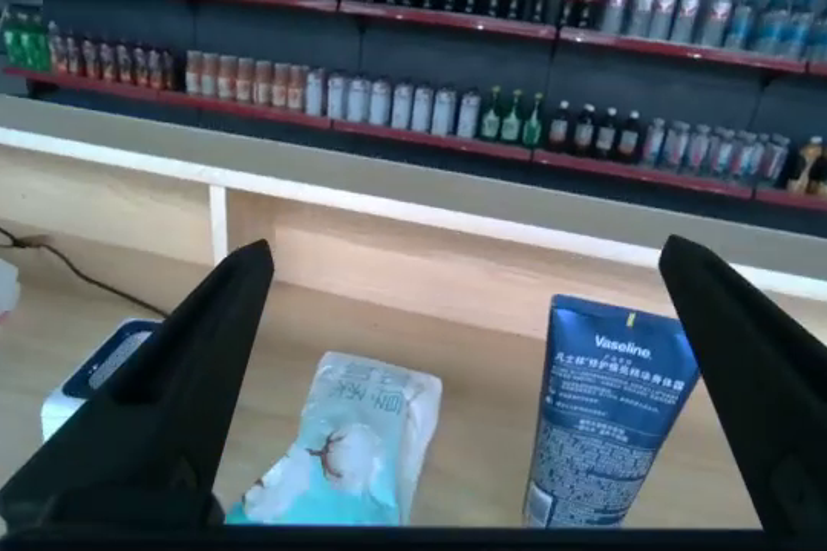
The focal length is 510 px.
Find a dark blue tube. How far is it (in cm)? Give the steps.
Position in the image: (621, 365)
Edges: (540, 410), (669, 427)
Size in the image = sqrt((669 - 540)**2 + (427 - 410)**2) = 130 px
Actual size ~ 7.0 cm
Depth = focal length * actual size / size in the image = 510 * 7.0 / 130 = 27.5 cm
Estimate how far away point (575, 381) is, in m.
0.279
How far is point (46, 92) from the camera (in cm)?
214.2
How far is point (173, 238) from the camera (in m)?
0.671
